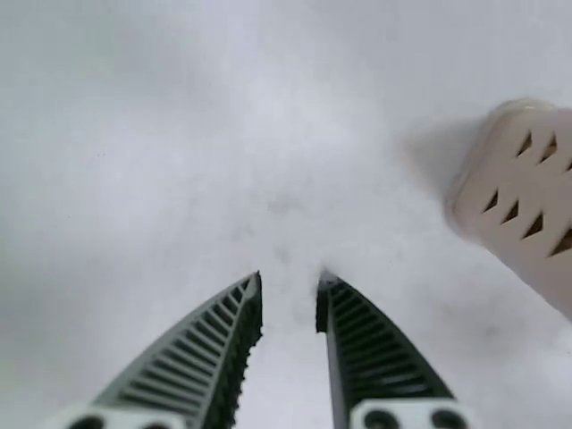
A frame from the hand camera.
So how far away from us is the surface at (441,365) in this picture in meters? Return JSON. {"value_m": 0.229}
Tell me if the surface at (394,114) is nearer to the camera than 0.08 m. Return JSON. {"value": false}
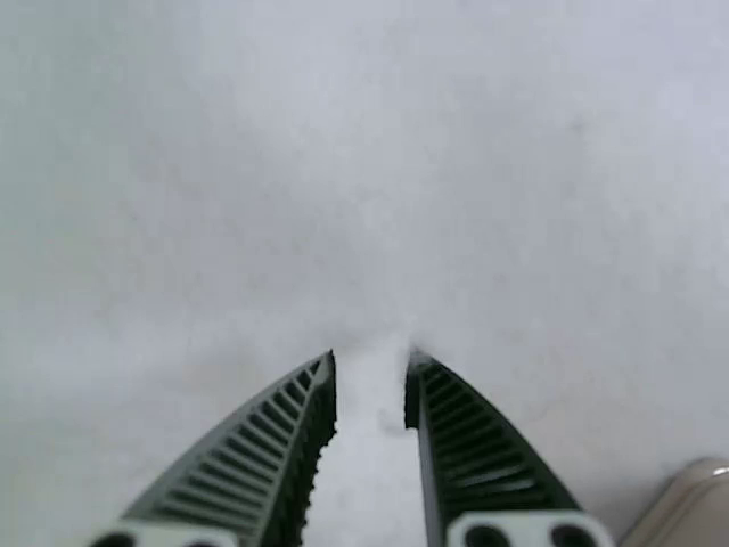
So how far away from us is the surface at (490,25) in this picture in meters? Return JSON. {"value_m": 0.131}
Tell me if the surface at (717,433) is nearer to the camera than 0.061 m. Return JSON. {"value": false}
